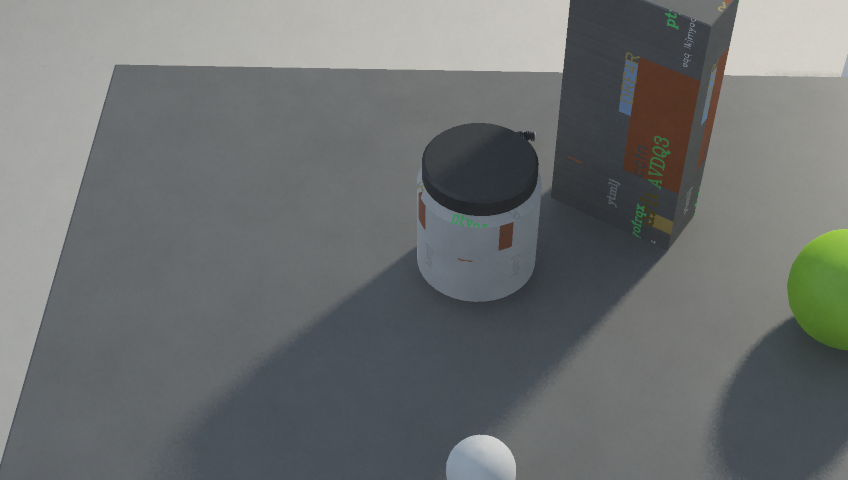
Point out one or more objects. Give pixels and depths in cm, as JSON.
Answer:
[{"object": "jar", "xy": [478, 212], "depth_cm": 81.6}]

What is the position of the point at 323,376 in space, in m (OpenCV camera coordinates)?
(-0.062, 0.084, 0.837)

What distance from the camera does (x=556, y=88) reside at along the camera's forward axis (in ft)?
3.369

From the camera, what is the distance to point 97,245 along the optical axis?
91.3 cm

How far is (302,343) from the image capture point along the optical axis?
2.805ft

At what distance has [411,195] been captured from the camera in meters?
0.947

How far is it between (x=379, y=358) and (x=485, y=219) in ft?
0.365

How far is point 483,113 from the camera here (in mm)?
1007

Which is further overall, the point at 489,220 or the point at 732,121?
the point at 732,121

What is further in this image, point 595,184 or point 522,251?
point 595,184

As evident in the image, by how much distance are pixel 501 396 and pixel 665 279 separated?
0.484 feet

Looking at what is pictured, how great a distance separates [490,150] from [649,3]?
0.434ft

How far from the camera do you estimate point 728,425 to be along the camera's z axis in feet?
2.664

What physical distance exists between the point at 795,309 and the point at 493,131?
0.217m

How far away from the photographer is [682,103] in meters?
0.822

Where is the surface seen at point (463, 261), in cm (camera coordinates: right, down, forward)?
(2.5, 1.3, 84.5)

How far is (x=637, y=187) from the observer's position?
0.889 meters

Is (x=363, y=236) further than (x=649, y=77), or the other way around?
(x=363, y=236)
